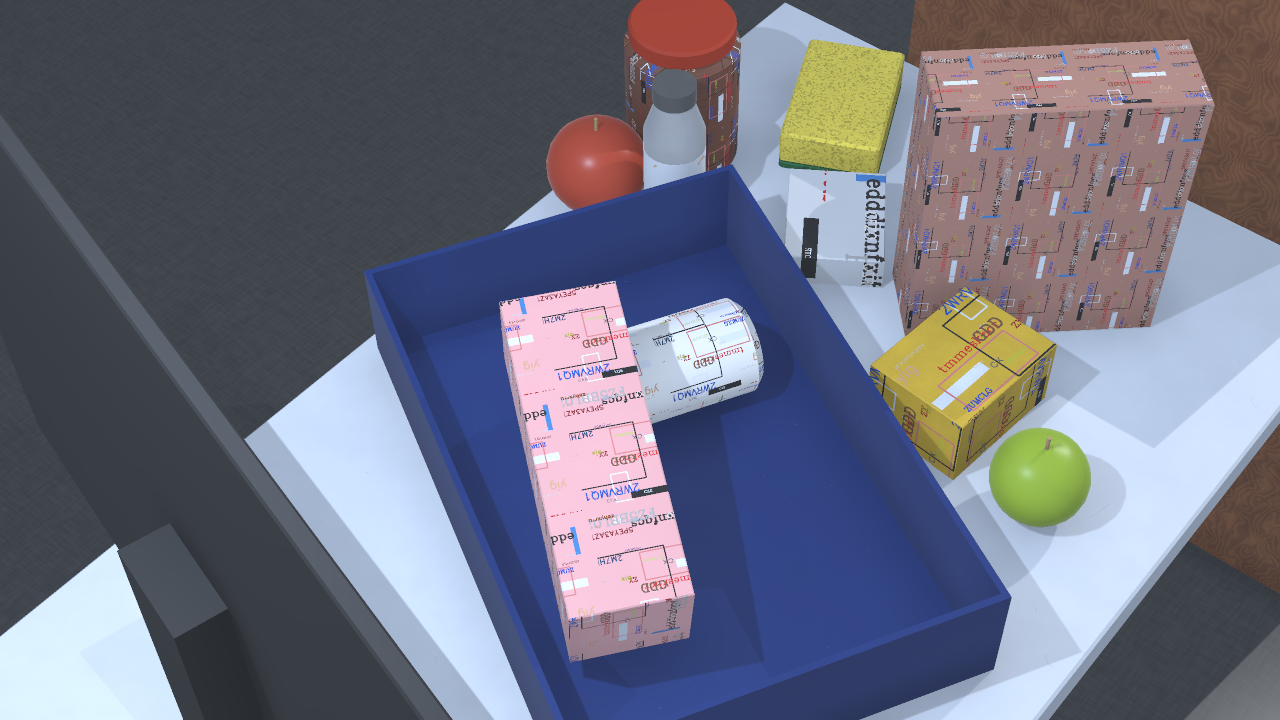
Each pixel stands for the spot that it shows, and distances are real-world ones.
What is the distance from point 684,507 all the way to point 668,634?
120mm

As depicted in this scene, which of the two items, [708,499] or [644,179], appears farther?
[644,179]

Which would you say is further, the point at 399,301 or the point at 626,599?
the point at 399,301

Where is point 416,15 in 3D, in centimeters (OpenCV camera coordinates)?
(-30.4, -46.9, 250.0)

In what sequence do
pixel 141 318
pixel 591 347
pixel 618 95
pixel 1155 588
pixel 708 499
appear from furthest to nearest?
pixel 618 95 > pixel 1155 588 > pixel 708 499 > pixel 591 347 > pixel 141 318

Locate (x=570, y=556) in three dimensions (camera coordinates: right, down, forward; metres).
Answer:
(-0.038, 0.108, 1.006)

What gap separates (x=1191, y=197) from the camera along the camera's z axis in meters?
1.63

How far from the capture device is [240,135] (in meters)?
2.34

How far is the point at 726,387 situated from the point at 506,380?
0.15 meters

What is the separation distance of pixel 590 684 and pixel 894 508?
0.726 feet

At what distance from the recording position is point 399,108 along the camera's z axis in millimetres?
2375

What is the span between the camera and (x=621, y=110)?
236.6 centimetres

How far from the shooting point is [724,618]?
42.99 inches

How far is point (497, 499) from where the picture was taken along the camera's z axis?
1.15 metres

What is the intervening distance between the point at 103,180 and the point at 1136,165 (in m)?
1.52

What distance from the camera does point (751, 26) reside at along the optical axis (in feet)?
8.12

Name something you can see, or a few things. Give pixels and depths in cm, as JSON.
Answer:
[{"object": "box", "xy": [963, 379], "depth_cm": 114.6}]

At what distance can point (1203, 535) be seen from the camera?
74.38 inches
